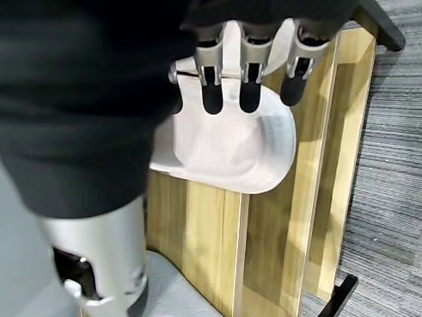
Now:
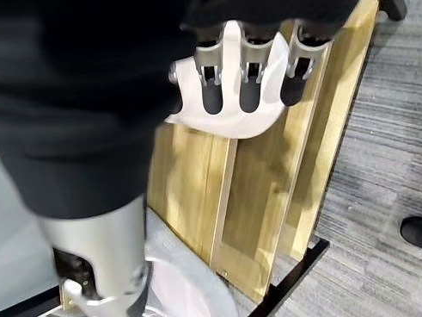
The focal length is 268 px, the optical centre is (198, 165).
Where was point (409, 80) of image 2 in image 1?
[418, 106]
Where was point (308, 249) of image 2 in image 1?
[335, 287]
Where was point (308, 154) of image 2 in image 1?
[323, 191]
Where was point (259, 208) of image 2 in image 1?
[279, 250]
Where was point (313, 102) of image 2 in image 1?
[322, 140]
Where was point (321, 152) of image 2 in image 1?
[336, 184]
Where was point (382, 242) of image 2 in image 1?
[414, 275]
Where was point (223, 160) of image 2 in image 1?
[237, 210]
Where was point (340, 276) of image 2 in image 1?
[374, 314]
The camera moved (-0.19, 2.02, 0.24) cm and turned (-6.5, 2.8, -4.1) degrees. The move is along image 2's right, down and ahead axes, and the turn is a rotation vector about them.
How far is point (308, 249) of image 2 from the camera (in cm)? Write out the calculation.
Same point in image 1: (335, 287)
Lens distortion: small
With the camera's turn undone = (335, 287) rotated by (6.5, -2.8, 4.1) degrees = (306, 258)
Parallax in y = 258 - 249 = 9 px, too small to triangulate
Estimated depth ≈ 60.8 cm
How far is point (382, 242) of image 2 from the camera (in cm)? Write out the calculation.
Same point in image 1: (414, 275)
Lens distortion: small
With the camera's turn undone = (414, 275) rotated by (6.5, -2.8, 4.1) degrees = (379, 251)
Parallax in y = 251 - 242 = 9 px, too small to triangulate
Estimated depth ≈ 57.4 cm
